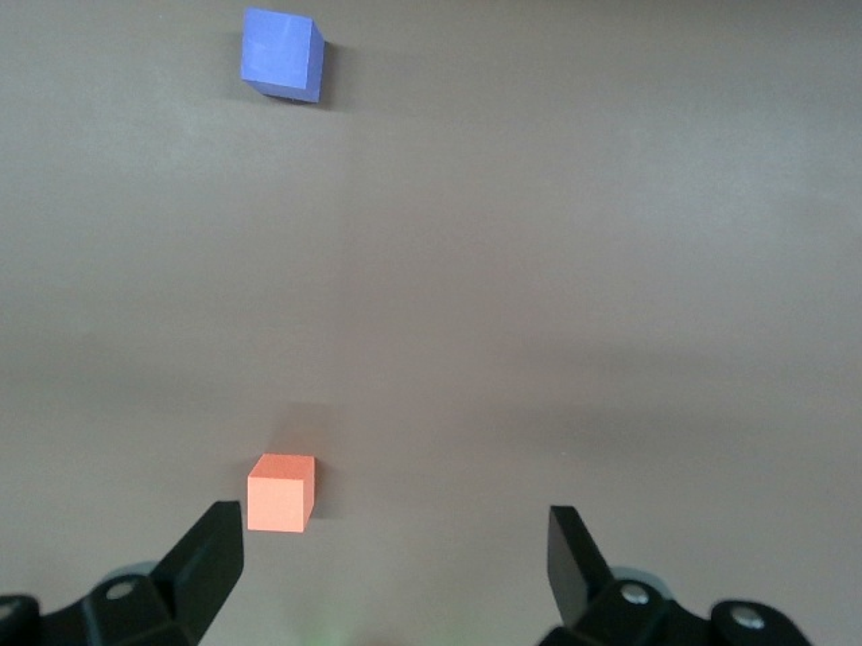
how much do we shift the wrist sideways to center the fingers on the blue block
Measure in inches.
Left by 4.8 inches.
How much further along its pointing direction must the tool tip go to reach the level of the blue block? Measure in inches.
13.2 inches.
